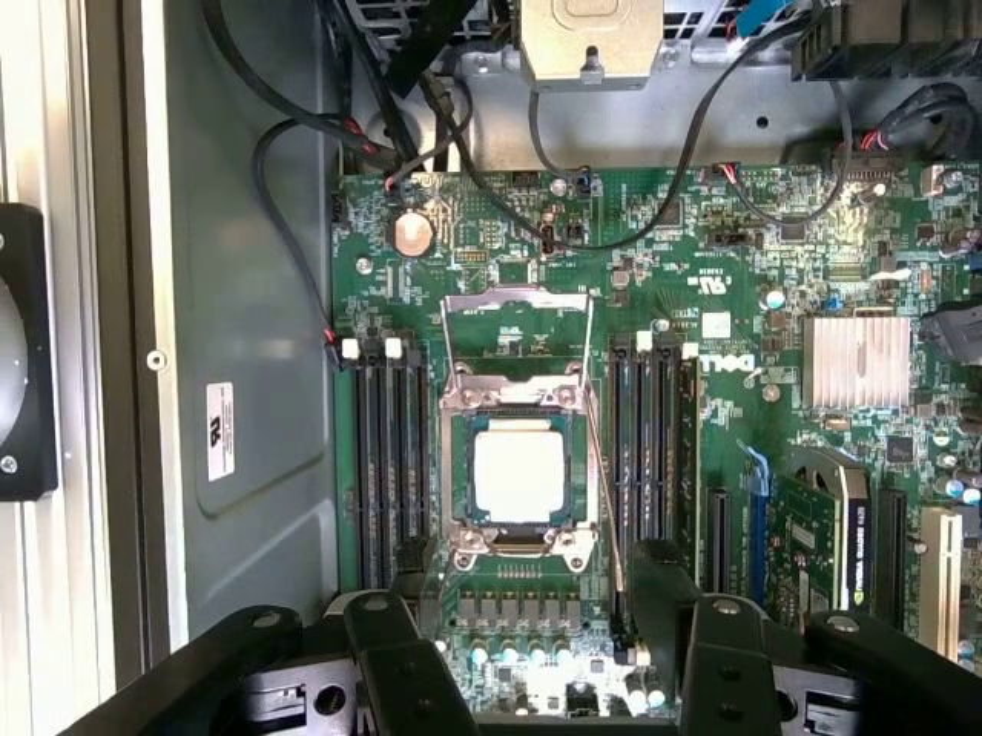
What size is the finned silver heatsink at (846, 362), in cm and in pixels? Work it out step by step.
Physical size ≈ 4.7 cm
Edge pixels: (804, 362), (909, 362)
Size in pixels = 909 − 804 = 105 px
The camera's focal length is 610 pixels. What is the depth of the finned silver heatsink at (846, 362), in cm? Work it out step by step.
Distance = focal length × physical size / size in pixels = 610 × 4.7 / 105 = 27.3 cm
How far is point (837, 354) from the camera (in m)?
0.275
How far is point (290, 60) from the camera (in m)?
0.250
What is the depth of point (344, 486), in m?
0.301
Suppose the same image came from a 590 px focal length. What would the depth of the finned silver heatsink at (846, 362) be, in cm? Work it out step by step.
Distance = focal length × physical size / size in pixels = 590 × 4.7 / 105 = 26.4 cm
